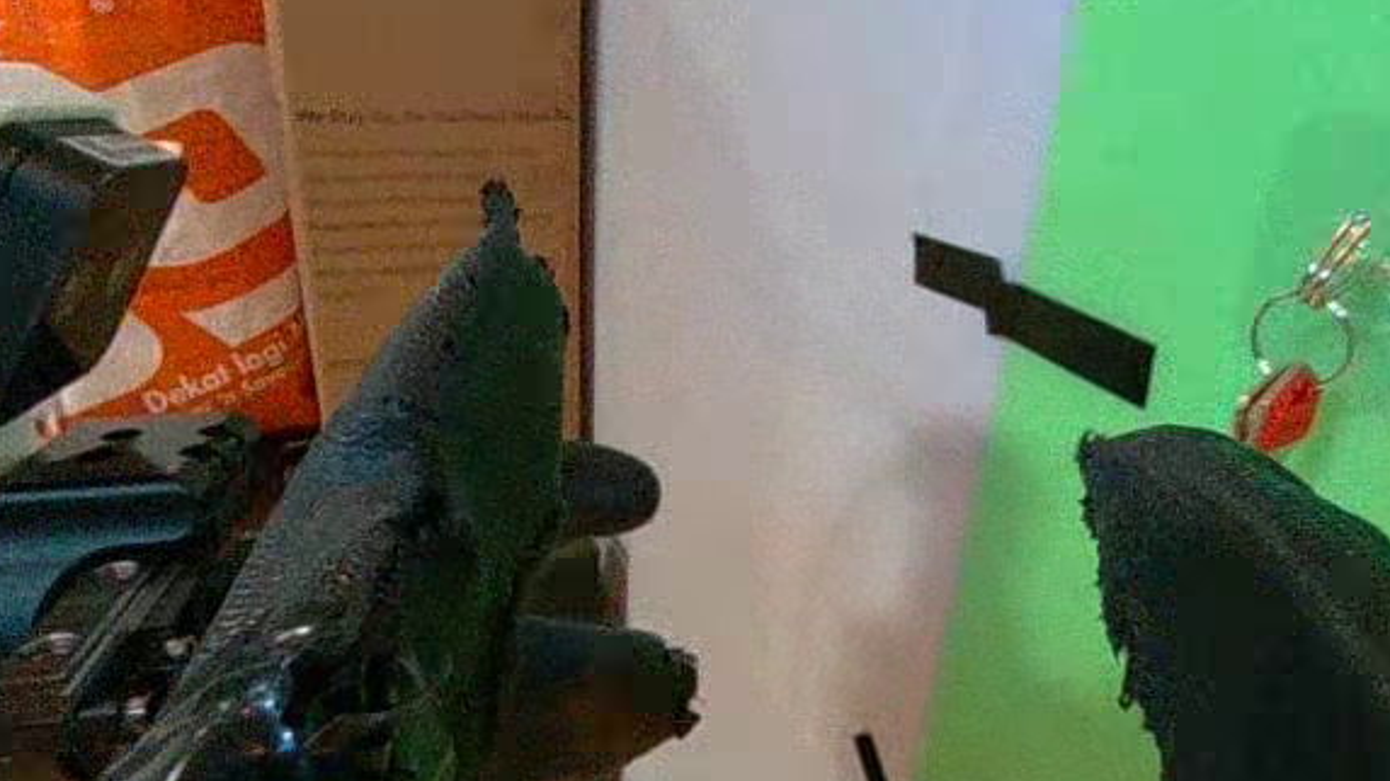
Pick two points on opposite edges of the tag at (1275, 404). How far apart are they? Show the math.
Actual span: about 1.4 cm
Opposite edges: (1259, 387), (1305, 437)
Apparent span = sqrt((1305 - 1259)^2 + (437 - 387)^2) = 68 px
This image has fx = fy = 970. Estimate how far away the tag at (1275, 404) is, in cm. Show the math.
Depth = focal length * actual span / apparent span = 970 * 1.4 / 68 = 20.0 cm
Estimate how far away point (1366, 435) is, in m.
0.19
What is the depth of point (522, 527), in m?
0.08
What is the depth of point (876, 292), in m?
0.34
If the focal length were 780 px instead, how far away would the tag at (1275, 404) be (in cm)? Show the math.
Depth = focal length * actual span / apparent span = 780 * 1.4 / 68 = 16.1 cm
